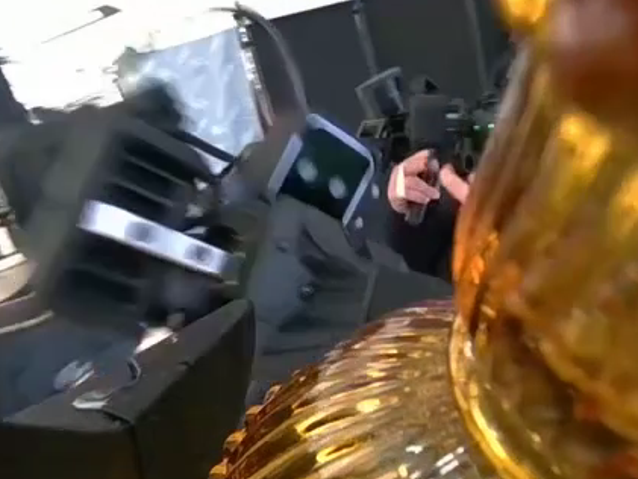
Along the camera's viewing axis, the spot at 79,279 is 16 cm out.
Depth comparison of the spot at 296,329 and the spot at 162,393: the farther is the spot at 296,329.
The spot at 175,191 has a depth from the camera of 18 cm.
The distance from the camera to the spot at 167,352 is 8 cm.
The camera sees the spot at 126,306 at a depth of 17 cm.
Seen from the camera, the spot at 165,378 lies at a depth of 7 cm.
